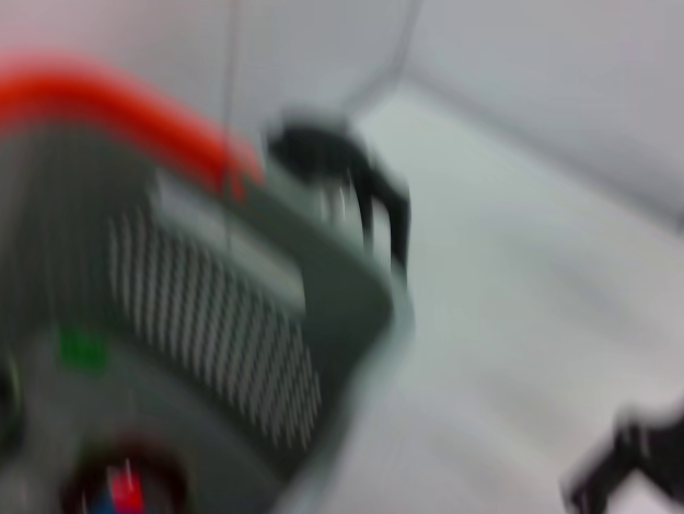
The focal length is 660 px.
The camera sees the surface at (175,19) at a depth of 45.2 centimetres.
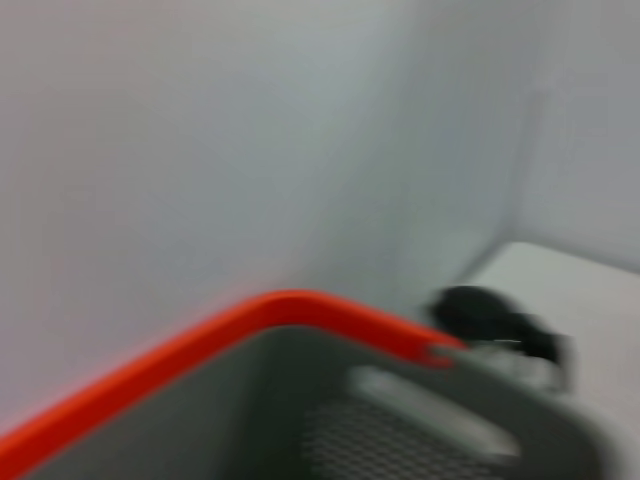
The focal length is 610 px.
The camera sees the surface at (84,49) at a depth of 26.0 centimetres.
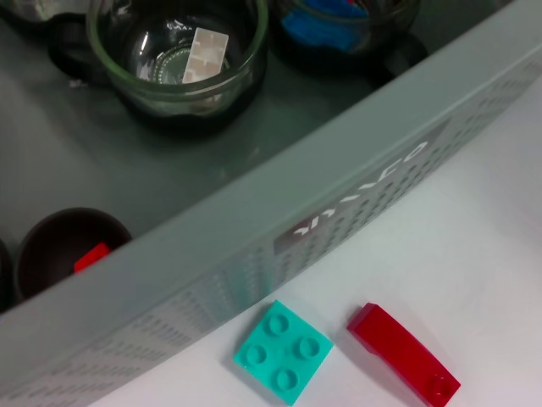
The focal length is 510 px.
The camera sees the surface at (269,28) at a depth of 25.1 centimetres.
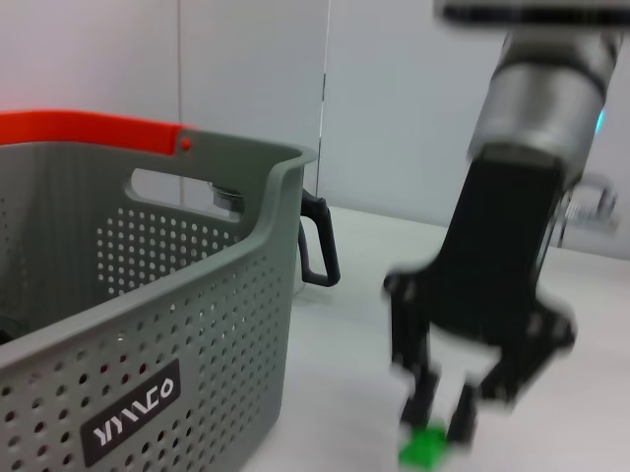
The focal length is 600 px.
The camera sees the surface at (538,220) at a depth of 31.1 centimetres.
